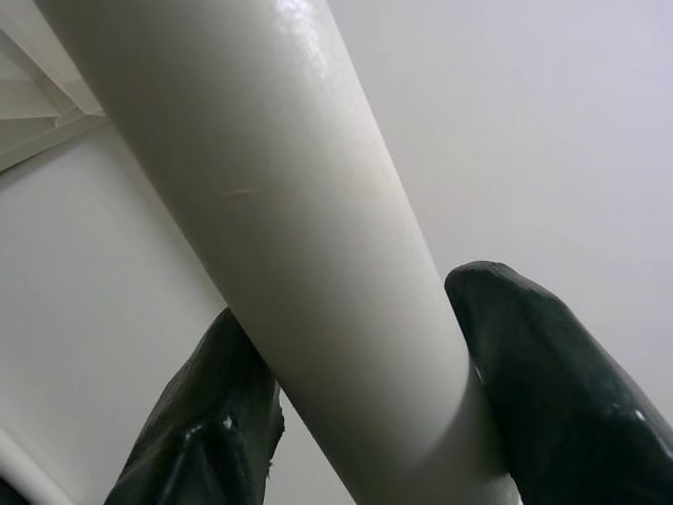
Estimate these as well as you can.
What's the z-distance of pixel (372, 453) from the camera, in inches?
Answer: 2.7 in
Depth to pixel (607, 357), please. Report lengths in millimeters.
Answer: 60 mm
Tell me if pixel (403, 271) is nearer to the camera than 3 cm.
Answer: No
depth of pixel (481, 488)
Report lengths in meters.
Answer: 0.070 m
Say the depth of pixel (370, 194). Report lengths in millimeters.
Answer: 62 mm
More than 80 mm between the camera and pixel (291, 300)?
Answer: No
